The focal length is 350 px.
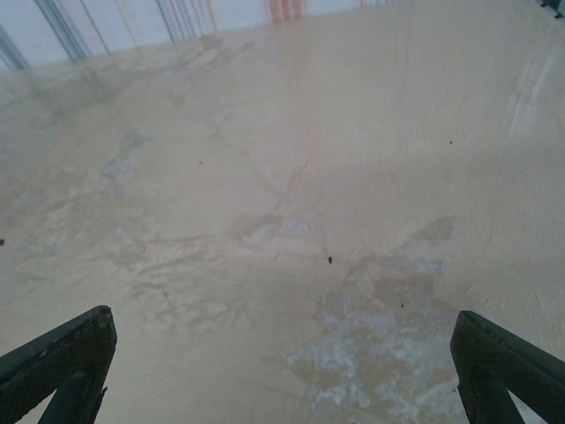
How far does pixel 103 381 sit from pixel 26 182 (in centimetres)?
26.4

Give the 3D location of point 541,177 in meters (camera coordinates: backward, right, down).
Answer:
(-0.201, 0.152, -0.019)

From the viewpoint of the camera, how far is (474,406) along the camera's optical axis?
0.08 metres

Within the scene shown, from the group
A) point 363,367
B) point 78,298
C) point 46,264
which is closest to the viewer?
point 363,367

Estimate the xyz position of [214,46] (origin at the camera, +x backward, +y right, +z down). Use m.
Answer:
(-0.391, -0.075, -0.185)

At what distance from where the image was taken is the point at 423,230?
0.628ft

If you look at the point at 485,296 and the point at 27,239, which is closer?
the point at 485,296

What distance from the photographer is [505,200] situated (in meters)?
0.20

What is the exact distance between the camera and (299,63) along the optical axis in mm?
334

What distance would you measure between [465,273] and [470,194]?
0.05 m

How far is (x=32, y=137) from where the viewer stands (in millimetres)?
330

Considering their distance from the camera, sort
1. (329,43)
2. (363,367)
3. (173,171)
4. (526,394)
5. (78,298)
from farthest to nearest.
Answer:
1. (329,43)
2. (173,171)
3. (78,298)
4. (363,367)
5. (526,394)

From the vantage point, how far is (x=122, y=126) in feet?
1.03

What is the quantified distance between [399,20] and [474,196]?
0.805 feet

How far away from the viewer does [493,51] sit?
29.2cm

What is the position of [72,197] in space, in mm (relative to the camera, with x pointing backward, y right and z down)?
(-262, -157, -9)

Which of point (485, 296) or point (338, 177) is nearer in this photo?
point (485, 296)

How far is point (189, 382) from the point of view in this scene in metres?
0.16

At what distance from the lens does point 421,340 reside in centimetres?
15.5

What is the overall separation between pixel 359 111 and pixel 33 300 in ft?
0.83

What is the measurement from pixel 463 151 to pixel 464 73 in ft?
0.31

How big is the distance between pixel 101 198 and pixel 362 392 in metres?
0.22

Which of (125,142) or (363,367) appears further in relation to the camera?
(125,142)
